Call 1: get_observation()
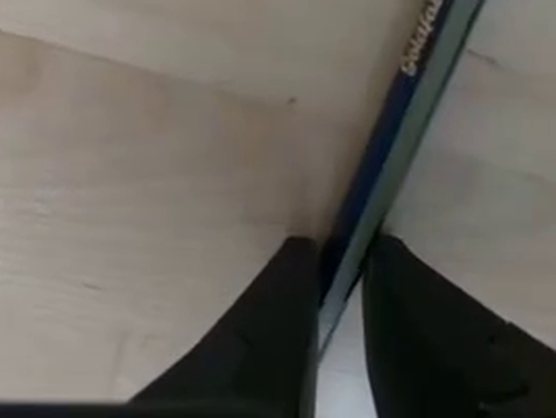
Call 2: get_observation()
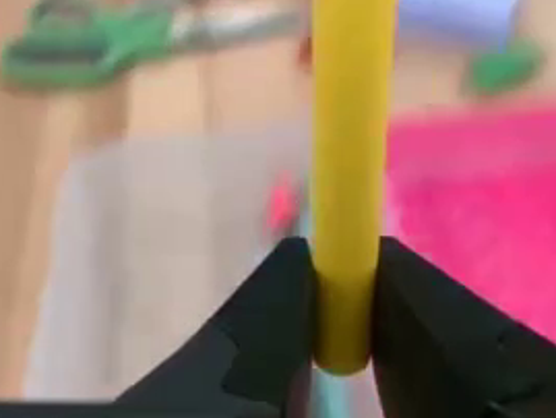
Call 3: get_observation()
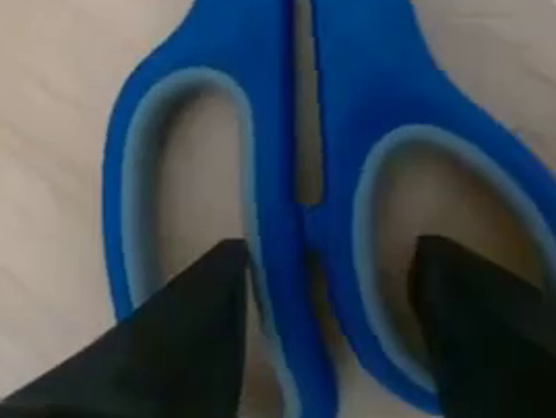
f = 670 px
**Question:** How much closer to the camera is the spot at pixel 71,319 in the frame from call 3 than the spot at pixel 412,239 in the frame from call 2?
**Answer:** 185 mm.

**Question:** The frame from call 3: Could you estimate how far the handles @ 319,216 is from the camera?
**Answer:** 92 mm.

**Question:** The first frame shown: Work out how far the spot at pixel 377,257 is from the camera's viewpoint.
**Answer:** 97 mm.

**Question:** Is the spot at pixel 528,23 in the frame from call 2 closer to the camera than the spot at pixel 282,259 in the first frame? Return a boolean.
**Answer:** False

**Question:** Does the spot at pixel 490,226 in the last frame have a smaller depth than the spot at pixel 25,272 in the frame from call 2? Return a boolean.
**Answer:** True

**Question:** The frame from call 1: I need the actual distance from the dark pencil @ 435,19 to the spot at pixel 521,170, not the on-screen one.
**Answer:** 28 mm.

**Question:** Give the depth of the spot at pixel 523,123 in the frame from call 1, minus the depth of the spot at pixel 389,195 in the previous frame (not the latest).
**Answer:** -207 mm.

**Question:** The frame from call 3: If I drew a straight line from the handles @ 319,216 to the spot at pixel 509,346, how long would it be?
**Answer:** 29 mm.

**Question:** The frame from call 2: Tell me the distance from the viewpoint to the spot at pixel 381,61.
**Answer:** 80 mm.

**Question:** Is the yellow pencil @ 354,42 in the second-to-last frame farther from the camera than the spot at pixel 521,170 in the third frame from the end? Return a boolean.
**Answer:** False

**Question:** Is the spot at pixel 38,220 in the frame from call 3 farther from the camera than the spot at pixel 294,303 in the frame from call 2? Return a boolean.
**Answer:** True

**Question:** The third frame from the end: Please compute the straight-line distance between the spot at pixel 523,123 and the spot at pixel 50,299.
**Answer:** 78 mm.

